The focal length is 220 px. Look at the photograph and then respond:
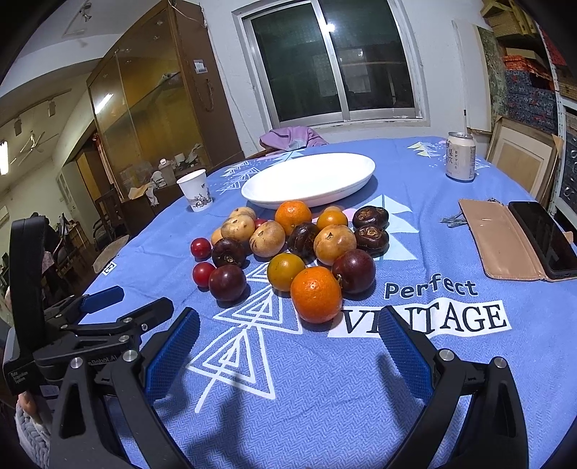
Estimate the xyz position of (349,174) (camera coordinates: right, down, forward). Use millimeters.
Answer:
(120, -142, 417)

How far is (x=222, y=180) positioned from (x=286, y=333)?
59.1 centimetres

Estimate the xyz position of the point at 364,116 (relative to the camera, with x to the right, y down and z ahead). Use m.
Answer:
(0.520, -0.910, 1.306)

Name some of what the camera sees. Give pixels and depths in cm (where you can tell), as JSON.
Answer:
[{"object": "tan case", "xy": [519, 237]}, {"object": "drink can", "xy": [460, 155], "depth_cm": 29.3}, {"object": "yellow-green citrus", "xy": [285, 271], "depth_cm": 20.4}]

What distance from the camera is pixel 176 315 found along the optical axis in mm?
220

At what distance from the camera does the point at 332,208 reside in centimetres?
29.0

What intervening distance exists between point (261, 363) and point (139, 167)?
74.10 inches

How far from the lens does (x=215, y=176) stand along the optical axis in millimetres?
715

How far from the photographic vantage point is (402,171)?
402 millimetres

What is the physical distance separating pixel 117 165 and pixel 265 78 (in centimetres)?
147.2

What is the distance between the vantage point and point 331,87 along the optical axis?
1.257m

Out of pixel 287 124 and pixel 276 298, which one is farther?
pixel 287 124

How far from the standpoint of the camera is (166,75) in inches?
36.76

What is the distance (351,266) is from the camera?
0.589ft

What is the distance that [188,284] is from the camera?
0.873 feet

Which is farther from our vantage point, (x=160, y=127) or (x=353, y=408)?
(x=160, y=127)

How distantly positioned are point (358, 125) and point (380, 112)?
0.696ft

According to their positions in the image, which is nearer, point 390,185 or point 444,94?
point 390,185
